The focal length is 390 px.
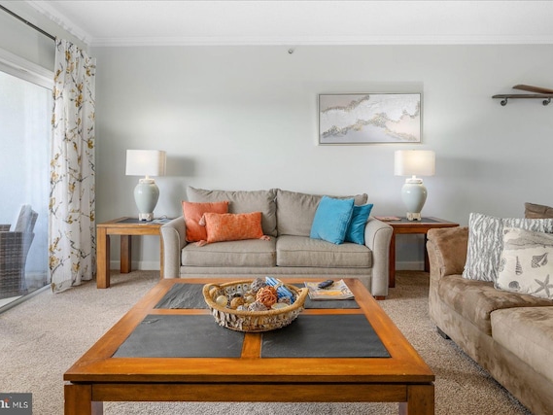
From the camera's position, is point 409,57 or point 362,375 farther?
point 409,57

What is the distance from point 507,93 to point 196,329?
13.7 feet

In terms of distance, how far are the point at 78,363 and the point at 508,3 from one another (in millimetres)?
4049

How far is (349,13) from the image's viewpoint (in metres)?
3.56

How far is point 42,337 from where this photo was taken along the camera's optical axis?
2.48m

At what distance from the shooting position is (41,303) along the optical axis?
316cm

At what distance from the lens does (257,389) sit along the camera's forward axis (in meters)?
1.20

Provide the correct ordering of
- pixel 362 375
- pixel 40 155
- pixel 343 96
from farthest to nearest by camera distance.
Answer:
pixel 343 96, pixel 40 155, pixel 362 375

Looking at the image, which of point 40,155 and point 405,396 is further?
point 40,155

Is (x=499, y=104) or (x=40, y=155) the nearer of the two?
(x=40, y=155)

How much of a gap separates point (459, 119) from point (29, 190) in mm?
4194

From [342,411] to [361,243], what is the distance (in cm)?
186

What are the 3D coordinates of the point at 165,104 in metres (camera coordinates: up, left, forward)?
(1.10, 1.18, 4.21)

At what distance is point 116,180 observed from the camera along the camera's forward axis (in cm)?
426

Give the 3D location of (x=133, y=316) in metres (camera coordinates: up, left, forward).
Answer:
(-0.46, 0.61, 1.68)

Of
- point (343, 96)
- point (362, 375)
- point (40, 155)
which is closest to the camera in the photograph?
point (362, 375)

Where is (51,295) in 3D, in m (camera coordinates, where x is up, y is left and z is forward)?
(-0.76, 1.92, 3.38)

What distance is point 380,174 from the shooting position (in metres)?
4.22

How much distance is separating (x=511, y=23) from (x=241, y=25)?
2.60 meters

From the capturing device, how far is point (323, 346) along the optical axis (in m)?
1.38

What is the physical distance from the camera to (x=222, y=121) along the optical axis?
4.21 meters

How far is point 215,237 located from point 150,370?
2247 millimetres

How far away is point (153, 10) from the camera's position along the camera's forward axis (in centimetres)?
349
